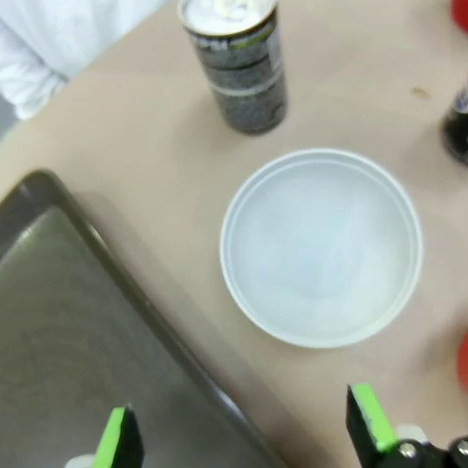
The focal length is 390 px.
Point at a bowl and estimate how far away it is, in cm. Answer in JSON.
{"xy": [322, 247], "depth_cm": 24.6}
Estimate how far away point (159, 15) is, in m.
0.32
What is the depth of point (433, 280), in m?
0.23
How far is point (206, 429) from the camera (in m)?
0.24
